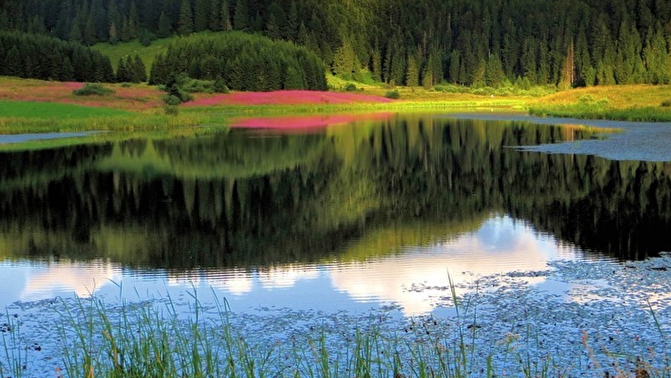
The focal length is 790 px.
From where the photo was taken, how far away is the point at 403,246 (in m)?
15.7

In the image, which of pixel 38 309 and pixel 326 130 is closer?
pixel 38 309

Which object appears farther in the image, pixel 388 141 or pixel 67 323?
pixel 388 141

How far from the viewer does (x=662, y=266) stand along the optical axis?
13.5m

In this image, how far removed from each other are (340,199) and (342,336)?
42.6ft

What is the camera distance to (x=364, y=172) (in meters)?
29.4

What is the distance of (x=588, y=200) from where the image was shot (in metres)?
21.5

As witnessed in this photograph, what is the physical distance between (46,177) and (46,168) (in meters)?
2.96

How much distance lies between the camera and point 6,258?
1518 cm

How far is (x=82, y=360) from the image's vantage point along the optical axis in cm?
816

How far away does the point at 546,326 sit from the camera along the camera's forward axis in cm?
980

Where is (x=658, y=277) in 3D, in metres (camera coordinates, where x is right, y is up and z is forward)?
(5.15, -1.40, 12.68)

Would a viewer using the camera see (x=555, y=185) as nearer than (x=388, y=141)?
Yes

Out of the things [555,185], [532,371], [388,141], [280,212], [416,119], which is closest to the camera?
[532,371]

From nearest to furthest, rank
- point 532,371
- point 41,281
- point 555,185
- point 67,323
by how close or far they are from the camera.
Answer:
point 532,371 < point 67,323 < point 41,281 < point 555,185

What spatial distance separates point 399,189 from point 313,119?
52.5m

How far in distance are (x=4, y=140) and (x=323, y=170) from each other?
25.1 metres

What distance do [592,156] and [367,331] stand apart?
26.7 m

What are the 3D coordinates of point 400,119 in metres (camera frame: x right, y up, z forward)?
(6.07, 6.48, 73.60)

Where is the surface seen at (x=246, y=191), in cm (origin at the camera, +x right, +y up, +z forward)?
(-281, -7, 2468)

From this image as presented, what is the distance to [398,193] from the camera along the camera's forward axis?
77.5 feet

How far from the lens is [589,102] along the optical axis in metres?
77.3

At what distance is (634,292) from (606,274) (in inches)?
56.3
